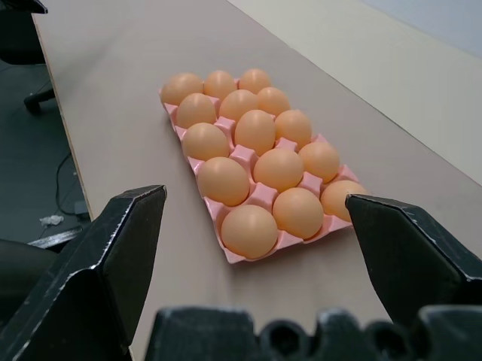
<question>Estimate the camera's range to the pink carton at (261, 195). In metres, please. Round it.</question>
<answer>Approx. 0.24 metres</answer>
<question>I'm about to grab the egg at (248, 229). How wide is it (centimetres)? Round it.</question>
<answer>Approx. 4 centimetres</answer>
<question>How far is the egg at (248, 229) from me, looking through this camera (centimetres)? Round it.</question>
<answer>Approx. 21 centimetres</answer>
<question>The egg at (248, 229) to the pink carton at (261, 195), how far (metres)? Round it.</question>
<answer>Approx. 0.04 metres</answer>
